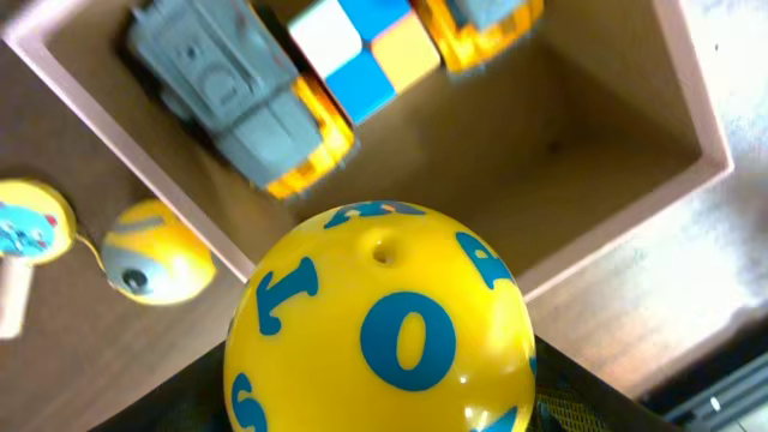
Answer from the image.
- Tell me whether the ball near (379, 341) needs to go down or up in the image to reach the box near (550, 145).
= up
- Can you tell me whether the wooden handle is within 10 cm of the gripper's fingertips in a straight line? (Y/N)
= N.
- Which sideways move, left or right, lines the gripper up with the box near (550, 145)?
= right
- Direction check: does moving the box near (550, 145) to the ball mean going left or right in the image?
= left
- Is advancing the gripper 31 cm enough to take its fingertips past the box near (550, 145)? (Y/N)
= Y.
